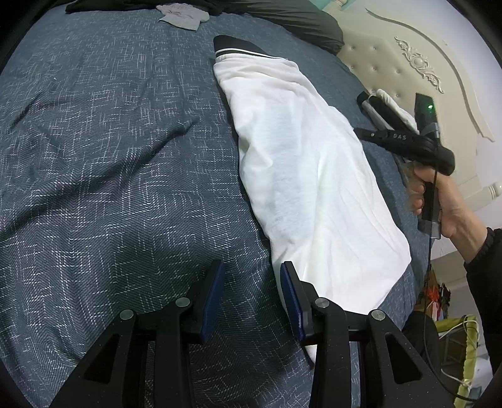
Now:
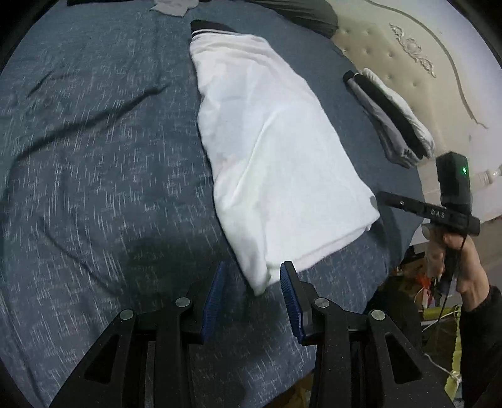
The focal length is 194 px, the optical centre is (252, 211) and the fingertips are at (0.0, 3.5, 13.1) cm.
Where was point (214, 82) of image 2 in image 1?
[256, 122]
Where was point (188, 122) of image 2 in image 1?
[228, 177]
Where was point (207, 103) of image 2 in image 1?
[252, 153]
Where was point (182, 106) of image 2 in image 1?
[217, 154]
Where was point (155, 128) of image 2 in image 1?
[189, 189]
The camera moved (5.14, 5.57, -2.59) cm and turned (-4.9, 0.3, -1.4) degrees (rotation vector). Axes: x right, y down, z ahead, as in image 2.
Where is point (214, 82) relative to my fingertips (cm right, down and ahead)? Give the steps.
Same point in image 1: (256, 122)
Lens distortion: too large to triangulate
Estimated depth ≈ 20.1 cm
Right of the camera ≈ -4.8 cm
Down from the camera ≈ -16.2 cm
From the fingertips = (right, down, depth) - fingertips = (-4.8, -16.2, 20.1) - (0.0, 3.5, 13.1) = (-4.8, -19.7, 7.0) cm
Would closing now pinch that exact spot? no
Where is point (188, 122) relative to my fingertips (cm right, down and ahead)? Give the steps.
Same point in image 1: (228, 177)
Lens distortion: too large to triangulate
Estimated depth ≈ 19.3 cm
Right of the camera ≈ -7.2 cm
Down from the camera ≈ -10.1 cm
From the fingertips = (right, down, depth) - fingertips = (-7.2, -10.1, 19.3) - (0.0, 3.5, 13.1) = (-7.2, -13.6, 6.2) cm
Would closing now pinch that exact spot? no
